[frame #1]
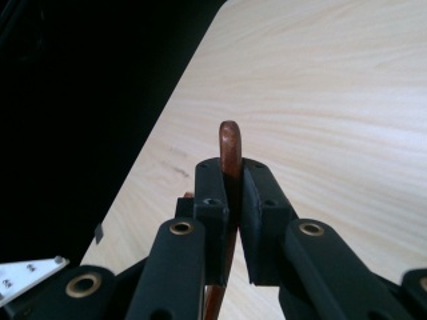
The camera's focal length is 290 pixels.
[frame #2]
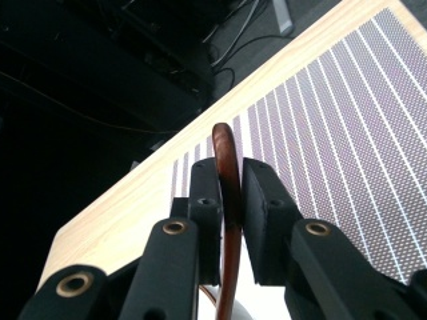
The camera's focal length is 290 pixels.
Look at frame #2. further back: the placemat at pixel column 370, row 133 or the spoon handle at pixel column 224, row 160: the placemat
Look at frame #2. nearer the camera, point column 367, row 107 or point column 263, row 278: point column 263, row 278
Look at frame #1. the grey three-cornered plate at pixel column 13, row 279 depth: 0.252 m
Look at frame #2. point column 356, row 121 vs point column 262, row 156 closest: point column 356, row 121
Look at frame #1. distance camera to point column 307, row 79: 0.301 m
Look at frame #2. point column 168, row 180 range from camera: 0.395 m
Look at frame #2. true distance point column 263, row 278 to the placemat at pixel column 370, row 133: 0.167 m
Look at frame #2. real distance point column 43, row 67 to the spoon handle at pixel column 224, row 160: 1.418 m
